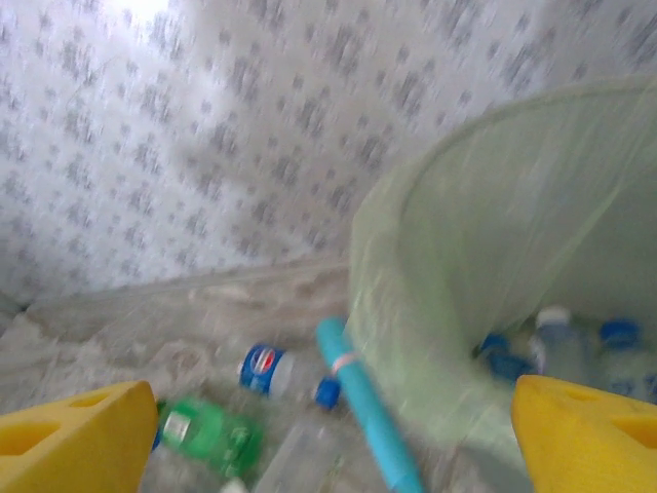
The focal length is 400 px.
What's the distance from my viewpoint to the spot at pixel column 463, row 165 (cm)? approximately 29.0 centimetres
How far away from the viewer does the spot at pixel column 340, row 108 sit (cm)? approximately 46.2 centimetres
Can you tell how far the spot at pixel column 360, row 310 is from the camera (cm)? approximately 20.2 centimetres
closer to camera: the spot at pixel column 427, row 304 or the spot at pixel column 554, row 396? the spot at pixel column 554, row 396
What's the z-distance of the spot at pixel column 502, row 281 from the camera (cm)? approximately 37.6 centimetres
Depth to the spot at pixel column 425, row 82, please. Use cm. approximately 43.3 centimetres
